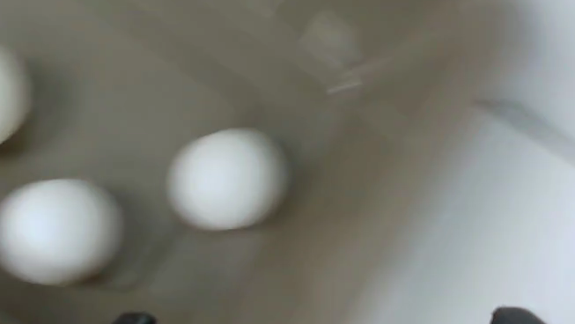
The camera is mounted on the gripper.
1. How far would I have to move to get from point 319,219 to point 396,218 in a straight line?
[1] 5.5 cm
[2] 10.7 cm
1
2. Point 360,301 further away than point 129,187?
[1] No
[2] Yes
1
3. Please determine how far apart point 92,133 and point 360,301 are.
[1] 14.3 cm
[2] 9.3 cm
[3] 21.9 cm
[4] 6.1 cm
1
